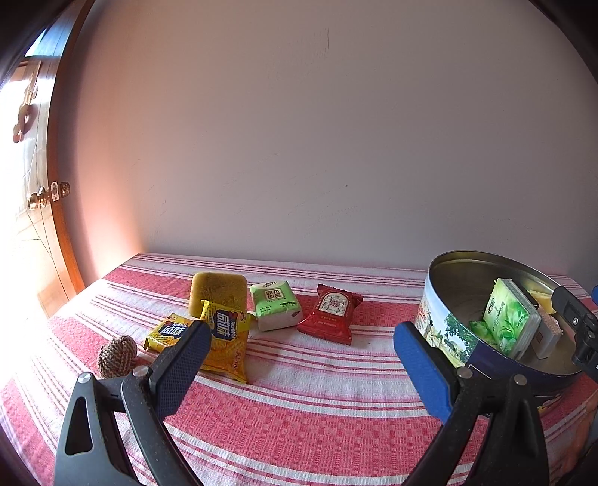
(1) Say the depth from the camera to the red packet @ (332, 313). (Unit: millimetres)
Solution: 234 millimetres
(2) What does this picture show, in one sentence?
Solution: A gripper with blue pads reaches over a table with a red and white striped cloth, where small packets and other items lie near a large round tin holding a few more things.
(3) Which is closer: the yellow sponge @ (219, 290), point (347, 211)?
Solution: The yellow sponge @ (219, 290)
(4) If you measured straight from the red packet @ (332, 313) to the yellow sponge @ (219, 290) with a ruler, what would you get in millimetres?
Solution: 124 millimetres
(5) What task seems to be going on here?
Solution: Small items on the table seem to be getting sorted into or out of a round tin.
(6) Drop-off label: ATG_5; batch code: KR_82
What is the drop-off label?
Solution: It is ATG_5
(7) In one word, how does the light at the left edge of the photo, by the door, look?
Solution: Overexposed
